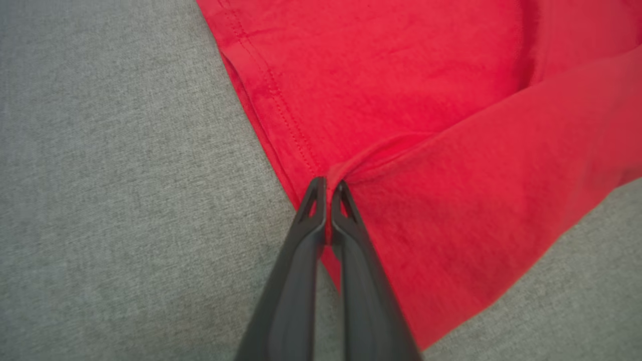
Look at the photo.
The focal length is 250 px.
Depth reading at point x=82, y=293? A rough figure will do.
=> Approximately 105mm.
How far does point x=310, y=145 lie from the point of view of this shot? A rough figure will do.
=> Approximately 123mm.
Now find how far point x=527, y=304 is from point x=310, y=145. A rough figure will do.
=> Approximately 131mm.
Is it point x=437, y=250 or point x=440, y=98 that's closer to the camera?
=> Point x=437, y=250.
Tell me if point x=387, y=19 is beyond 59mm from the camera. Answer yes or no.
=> Yes.
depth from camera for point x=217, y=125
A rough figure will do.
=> Approximately 127mm.
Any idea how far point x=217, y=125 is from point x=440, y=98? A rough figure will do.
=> Approximately 121mm.
